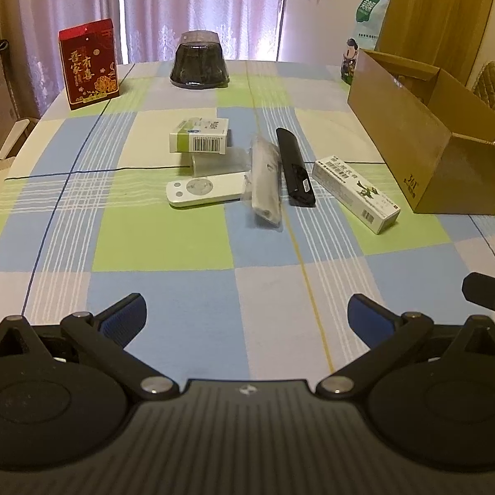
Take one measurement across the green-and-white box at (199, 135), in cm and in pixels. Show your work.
Physical size ≈ 7.0 cm
Opposite edges: (169, 134), (226, 136)
Size in pixels = √((226 − 169)² + (136 − 134)²) = 57 px
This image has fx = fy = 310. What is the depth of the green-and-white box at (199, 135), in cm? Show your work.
Depth = focal length × physical size / size in pixels = 310 × 7.0 / 57 = 38.1 cm
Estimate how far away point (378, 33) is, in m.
0.531
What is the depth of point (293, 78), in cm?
66.5
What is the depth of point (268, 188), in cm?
35.5
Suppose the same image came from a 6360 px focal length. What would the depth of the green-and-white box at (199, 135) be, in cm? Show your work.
Depth = focal length × physical size / size in pixels = 6360 × 7.0 / 57 = 781.1 cm
